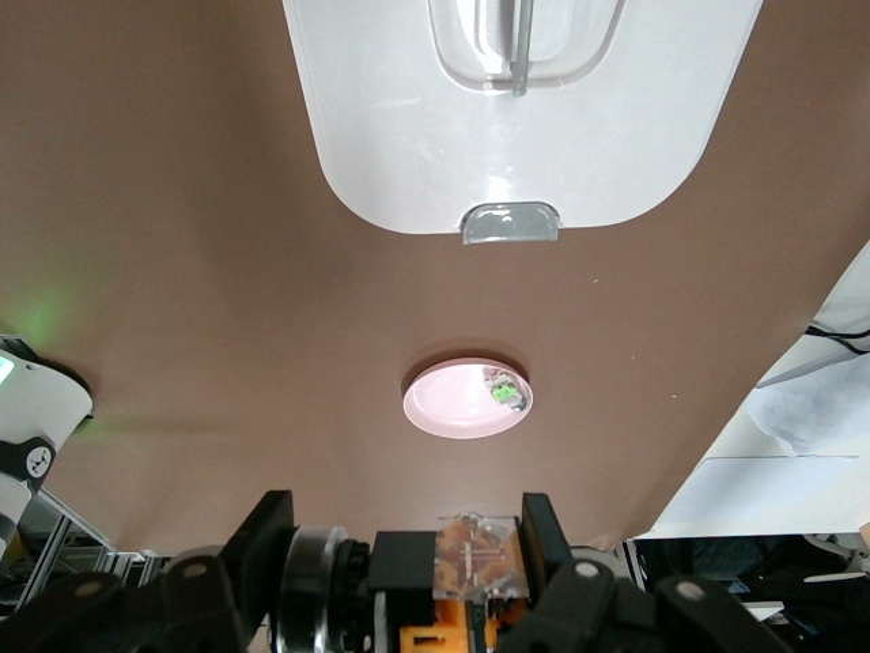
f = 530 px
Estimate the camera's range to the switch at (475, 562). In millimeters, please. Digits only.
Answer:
129
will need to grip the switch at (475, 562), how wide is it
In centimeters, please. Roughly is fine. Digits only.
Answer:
2
